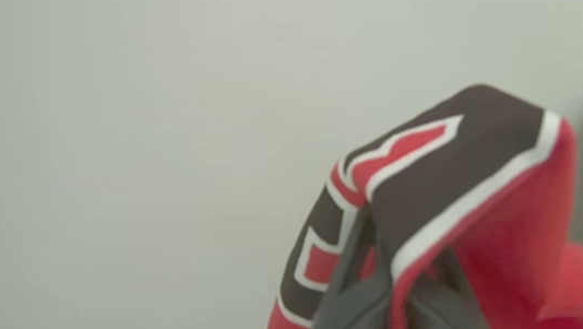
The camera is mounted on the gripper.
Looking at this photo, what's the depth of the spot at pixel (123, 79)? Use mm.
414 mm

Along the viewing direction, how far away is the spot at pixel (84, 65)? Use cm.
40.1 cm

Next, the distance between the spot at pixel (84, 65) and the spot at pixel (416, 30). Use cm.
27.0 cm

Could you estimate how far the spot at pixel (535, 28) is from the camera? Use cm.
52.5 cm

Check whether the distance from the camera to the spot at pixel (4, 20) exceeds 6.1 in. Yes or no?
Yes

